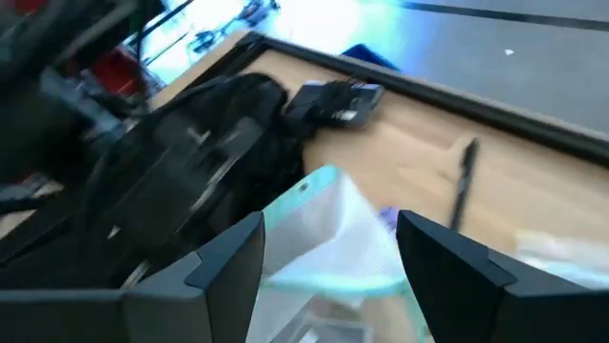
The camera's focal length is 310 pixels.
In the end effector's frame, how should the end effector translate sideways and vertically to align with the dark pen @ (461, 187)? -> You'd move 6.6 inches right and 3.3 inches down.
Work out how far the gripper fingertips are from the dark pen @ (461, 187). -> It measures 11.6 inches.
